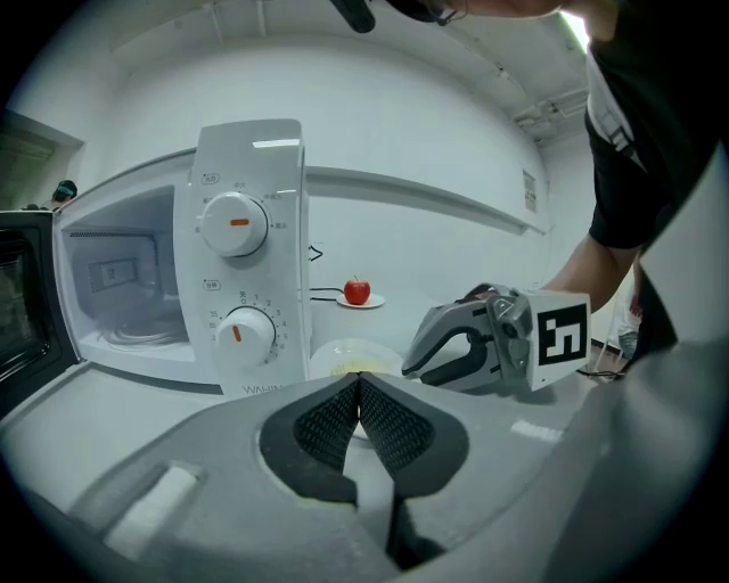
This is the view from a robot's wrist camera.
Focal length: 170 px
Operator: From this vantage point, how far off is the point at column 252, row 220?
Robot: 92 mm
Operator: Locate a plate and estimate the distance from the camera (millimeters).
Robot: column 359, row 359, 239 mm
